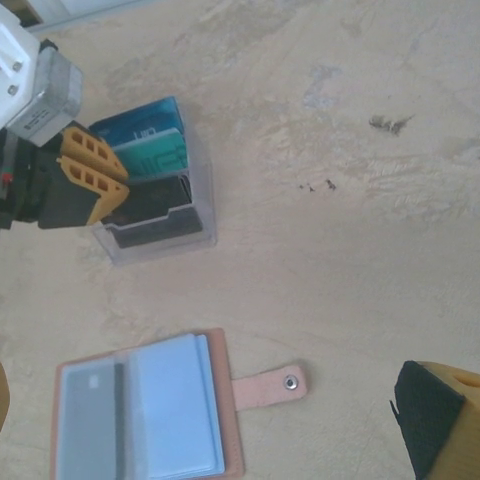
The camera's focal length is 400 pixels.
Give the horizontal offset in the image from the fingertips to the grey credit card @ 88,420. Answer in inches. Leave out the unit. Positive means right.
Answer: -4
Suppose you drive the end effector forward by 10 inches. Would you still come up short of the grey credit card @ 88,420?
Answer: Nope.
